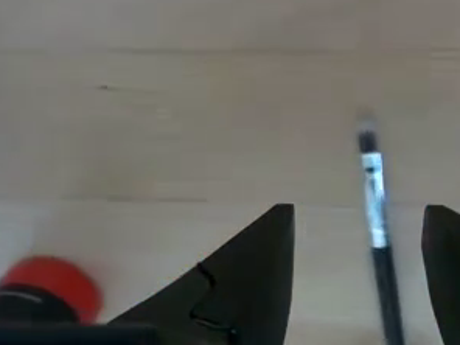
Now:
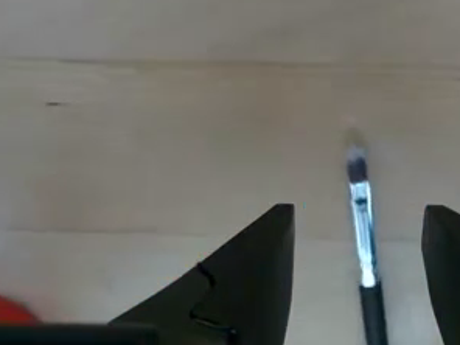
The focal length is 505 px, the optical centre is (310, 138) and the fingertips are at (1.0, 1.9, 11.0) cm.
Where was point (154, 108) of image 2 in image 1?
[191, 90]
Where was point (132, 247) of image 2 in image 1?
[174, 216]
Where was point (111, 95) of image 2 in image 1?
[153, 80]
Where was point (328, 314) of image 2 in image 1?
[342, 276]
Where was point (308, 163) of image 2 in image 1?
[324, 138]
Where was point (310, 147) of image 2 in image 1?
[325, 122]
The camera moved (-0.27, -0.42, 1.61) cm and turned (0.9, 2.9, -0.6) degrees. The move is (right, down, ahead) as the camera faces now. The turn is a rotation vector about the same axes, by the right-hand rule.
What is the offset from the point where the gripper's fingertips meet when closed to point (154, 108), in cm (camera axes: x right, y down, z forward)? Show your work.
Same point in image 1: (191, 90)
Lens distortion: small
Without the rotation = (191, 90) rotated by (-0.9, -2.9, 0.6) degrees = (164, 96)
Disparity in y = 96 − 108 = -12 px
Pixels from centre = 96 − 138 = -42 px
Depth = (focal length × move down − pixels from centre × move ahead) ÷ disparity = (505 × (-0.42) − (-42) × 1.61) ÷ (-12) = (-212.1 − (-67.62)) ÷ (-12) = -144.48 ÷ (-12) = 12.0 cm
Right of the camera = (x − centre x) × depth ÷ focal length = (154 − 310) × 12.0 ÷ 505 = -3.7 cm
Down from the camera = (y − centre y) × depth ÷ focal length = (108 − 138) × 12.0 ÷ 505 = -0.7 cm
Offset = (right, down, depth) − fingertips = (-3.7, -0.7, 12.0) − (1.0, 1.9, 11.0) = (-4.7, -2.6, 1.0) cm
Between the fingers? no
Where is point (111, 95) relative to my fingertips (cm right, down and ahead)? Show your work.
Same point in image 1: (153, 80)
Lens distortion: small
Without the rotation = (153, 80) rotated by (-0.9, -2.9, 0.6) degrees = (125, 85)
Disparity in x = 125 − 111 = 14 px
Pixels from centre = 125 − 310 = -185 px
Depth = (focal length × move right − pixels from centre × move ahead) ÷ disparity = (505 × (-0.27) − (-185) × 1.61) ÷ 14 = (-136.35 − (-297.85)) ÷ 14 = 161.5 ÷ 14 = 11.5 cm
Right of the camera = (x − centre x) × depth ÷ focal length = (111 − 310) × 11.5 ÷ 505 = -4.5 cm
Down from the camera = (y − centre y) × depth ÷ focal length = (95 − 138) × 11.5 ÷ 505 = -1.0 cm
Offset = (right, down, depth) − fingertips = (-4.5, -1.0, 11.5) − (1.0, 1.9, 11.0) = (-5.5, -2.9, 0.5) cm
Between the fingers? no
